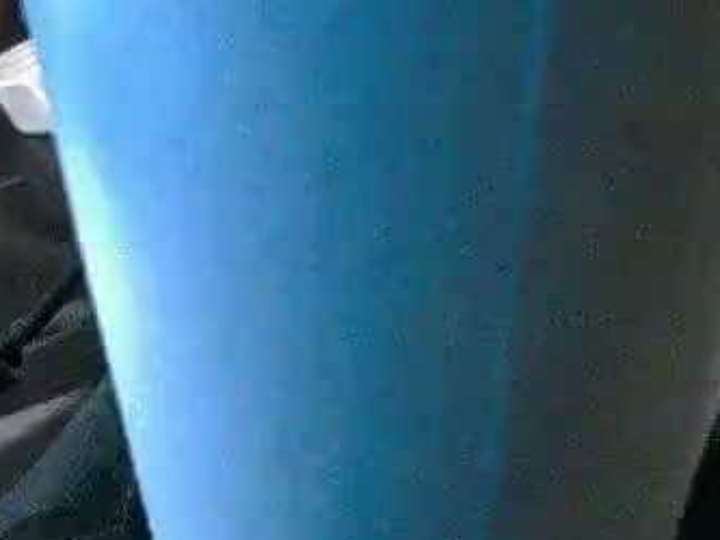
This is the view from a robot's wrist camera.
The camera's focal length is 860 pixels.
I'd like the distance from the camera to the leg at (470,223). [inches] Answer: 1.7 inches
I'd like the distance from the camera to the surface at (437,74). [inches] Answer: 1.6 inches
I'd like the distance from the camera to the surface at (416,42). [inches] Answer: 1.6 inches
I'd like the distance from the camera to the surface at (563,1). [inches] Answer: 1.5 inches
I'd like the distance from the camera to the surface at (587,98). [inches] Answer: 1.6 inches
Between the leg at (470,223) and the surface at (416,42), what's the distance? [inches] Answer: 0.4 inches
